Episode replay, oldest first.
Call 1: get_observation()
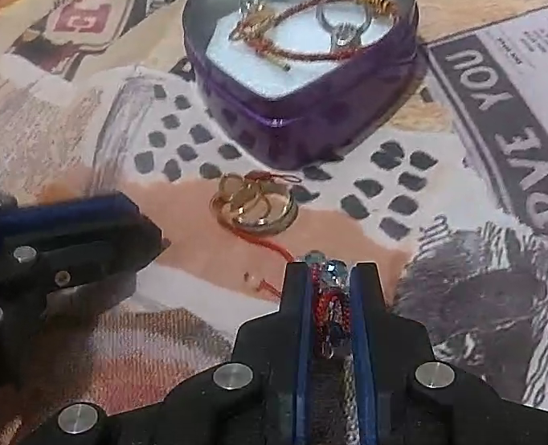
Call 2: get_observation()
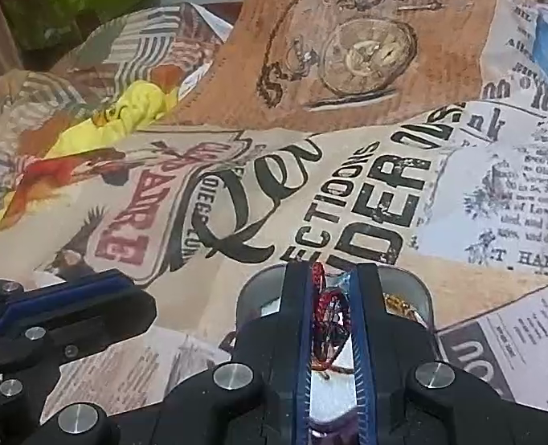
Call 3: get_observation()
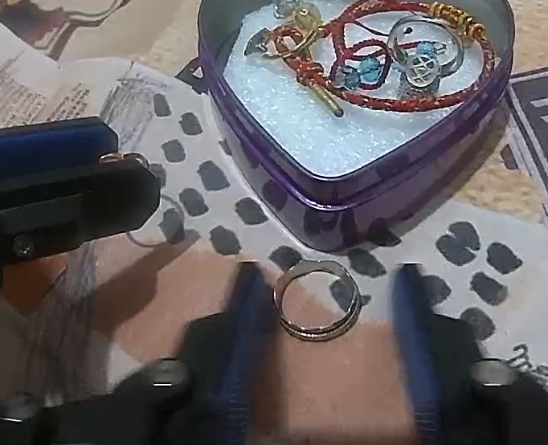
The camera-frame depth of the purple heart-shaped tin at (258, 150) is 12.7 cm.
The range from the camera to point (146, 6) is 21.6 cm.
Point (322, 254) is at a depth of 13.7 cm.
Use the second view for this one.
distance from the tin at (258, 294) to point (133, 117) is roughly 49.8 cm
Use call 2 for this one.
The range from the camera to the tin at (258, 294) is 25.8 cm.
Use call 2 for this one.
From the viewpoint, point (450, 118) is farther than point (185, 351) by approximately 14.1 cm.
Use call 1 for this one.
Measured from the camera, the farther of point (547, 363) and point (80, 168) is point (80, 168).
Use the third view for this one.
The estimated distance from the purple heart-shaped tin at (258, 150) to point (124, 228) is 4.0 cm.
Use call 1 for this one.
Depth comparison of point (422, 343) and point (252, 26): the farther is point (252, 26).
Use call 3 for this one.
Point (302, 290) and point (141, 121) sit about 8.5 cm from each other.
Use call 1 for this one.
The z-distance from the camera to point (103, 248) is 14.8 cm.
